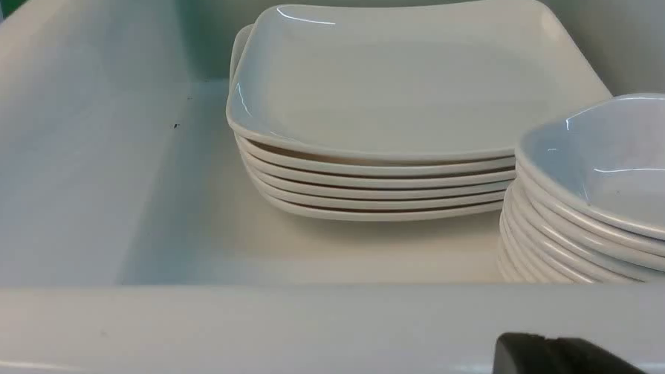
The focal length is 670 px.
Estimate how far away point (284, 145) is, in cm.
37.8
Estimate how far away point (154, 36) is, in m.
0.508
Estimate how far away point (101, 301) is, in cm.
15.2
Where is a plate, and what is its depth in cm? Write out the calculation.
Position in the image: (404, 85)
Endpoints: (231, 88), (597, 75)
Apparent size = √((597 - 231)² + (88 - 75)²) = 366 px
Real size ≈ 23.9 cm
Distance from the camera = focal length · real size / apparent size = 670 · 23.9 / 366 = 43.8 cm
